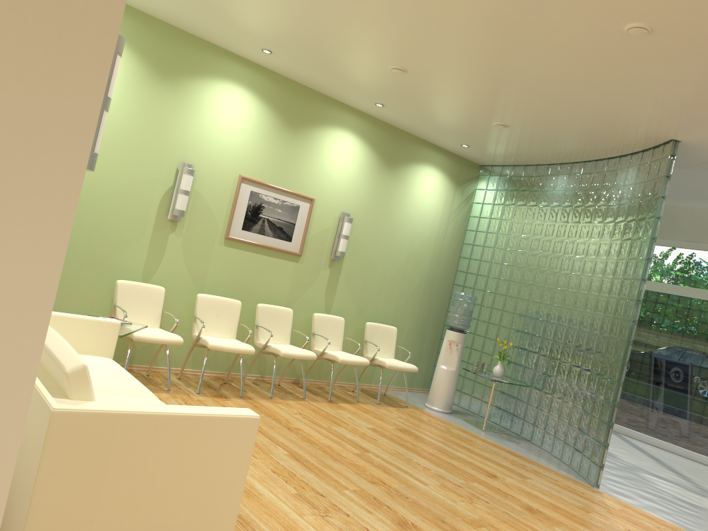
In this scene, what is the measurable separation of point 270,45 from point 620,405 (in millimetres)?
7315

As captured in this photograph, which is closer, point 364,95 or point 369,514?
point 369,514

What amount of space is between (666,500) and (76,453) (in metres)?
5.63

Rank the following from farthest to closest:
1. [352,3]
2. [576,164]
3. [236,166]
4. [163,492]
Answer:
[576,164], [236,166], [352,3], [163,492]

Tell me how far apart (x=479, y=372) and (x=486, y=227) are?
2154 millimetres

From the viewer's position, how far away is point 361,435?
5.63 meters

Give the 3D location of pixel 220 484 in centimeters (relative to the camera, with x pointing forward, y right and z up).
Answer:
(263, -57, -94)

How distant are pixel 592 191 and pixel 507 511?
13.1 ft

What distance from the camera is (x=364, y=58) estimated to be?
218 inches

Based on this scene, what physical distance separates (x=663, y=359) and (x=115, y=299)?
7568 mm

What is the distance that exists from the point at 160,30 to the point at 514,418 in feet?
19.0

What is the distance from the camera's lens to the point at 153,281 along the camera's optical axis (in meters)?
6.09

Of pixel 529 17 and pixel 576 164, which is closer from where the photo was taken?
pixel 529 17

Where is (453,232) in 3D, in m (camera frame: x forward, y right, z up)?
(8.65, 1.41, 0.46)

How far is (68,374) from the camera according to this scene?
7.53 ft

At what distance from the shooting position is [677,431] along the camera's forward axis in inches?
340

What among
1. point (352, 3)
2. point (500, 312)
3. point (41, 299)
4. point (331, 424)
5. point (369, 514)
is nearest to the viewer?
point (41, 299)

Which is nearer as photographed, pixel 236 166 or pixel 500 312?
pixel 236 166

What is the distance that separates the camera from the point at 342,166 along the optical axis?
7315 mm

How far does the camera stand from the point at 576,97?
5.27m

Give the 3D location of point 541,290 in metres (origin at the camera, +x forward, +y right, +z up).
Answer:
(7.47, 2.28, -0.30)

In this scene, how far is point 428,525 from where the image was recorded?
3.89 meters

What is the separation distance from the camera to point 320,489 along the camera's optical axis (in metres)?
4.05
